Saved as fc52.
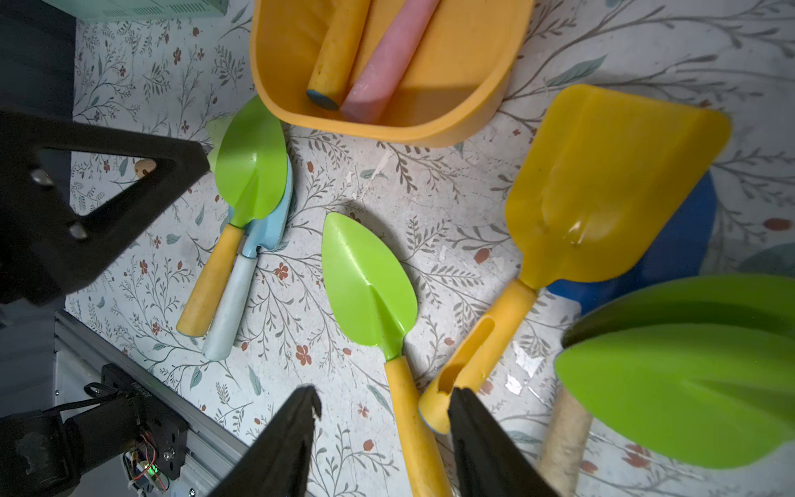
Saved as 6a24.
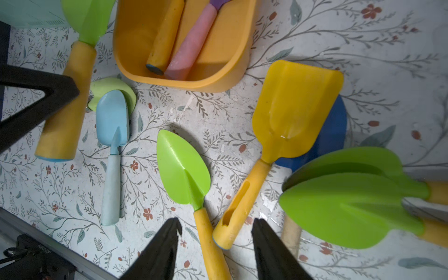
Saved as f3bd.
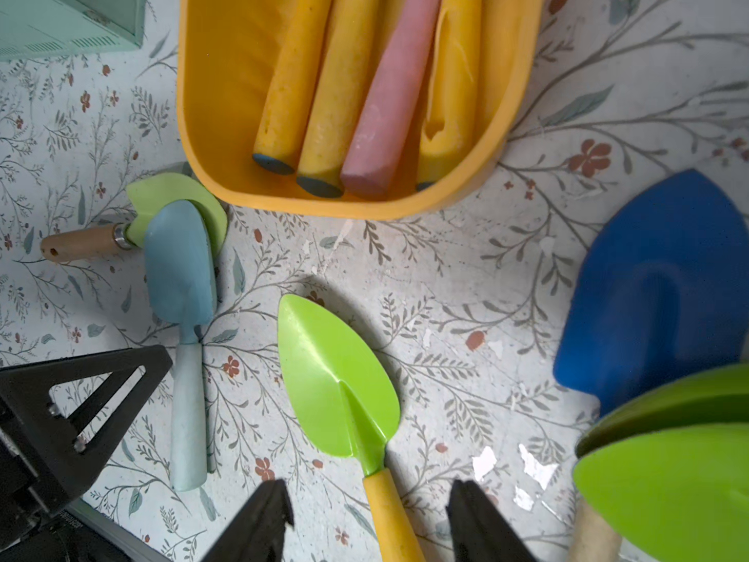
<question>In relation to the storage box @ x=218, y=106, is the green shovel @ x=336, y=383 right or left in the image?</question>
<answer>Right</answer>
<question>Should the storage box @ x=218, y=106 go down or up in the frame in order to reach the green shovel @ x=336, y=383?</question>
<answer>Down</answer>
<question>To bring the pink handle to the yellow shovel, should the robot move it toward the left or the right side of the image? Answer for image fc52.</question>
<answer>Right</answer>
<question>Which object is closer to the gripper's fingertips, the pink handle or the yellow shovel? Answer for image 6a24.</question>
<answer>The yellow shovel</answer>
